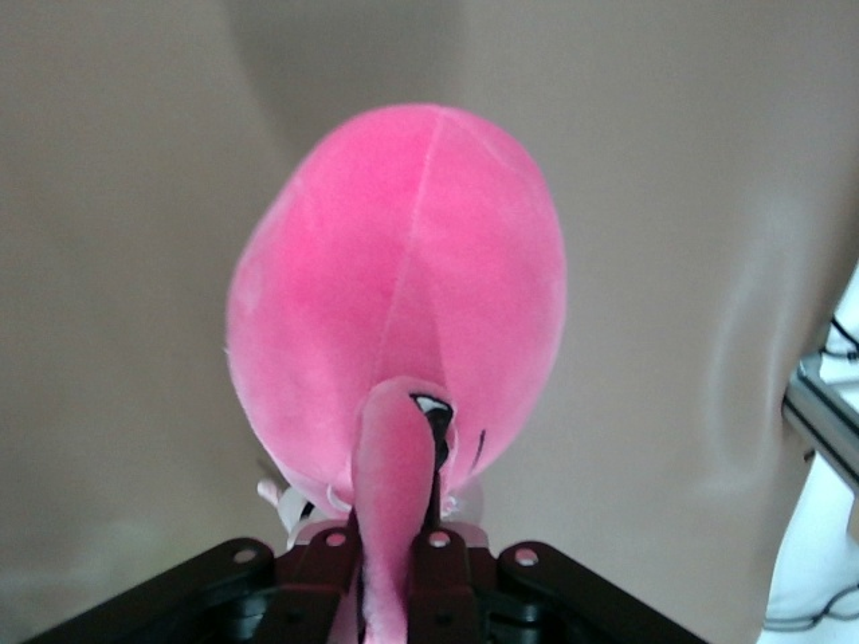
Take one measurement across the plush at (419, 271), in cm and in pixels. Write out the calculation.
Real size ≈ 14.3 cm
Opposite edges: (299, 490), (499, 128)
Size in the image = √((499 − 299)² + (490 − 128)²) = 414 px
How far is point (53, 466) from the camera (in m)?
0.618
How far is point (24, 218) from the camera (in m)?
0.455
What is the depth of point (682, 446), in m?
0.592
